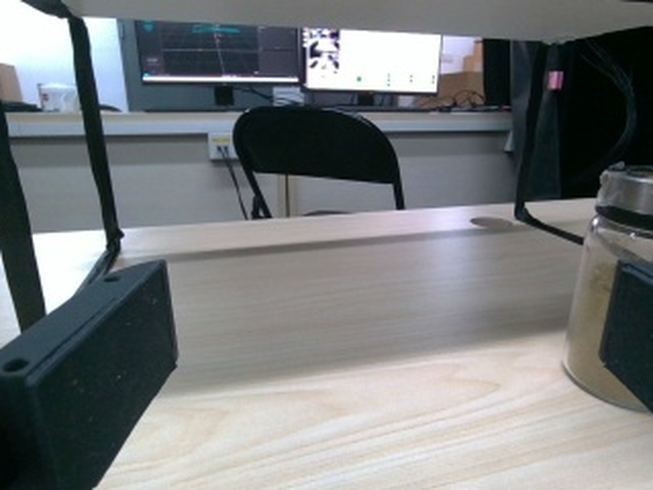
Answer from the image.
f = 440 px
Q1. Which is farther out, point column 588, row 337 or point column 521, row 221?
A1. point column 521, row 221

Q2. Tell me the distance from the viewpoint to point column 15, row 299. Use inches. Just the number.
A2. 8

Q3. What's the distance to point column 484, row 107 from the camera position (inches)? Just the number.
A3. 76

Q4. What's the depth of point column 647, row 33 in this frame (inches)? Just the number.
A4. 52

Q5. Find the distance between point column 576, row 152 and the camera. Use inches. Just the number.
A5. 58

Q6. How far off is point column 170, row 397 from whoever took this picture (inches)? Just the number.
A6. 10

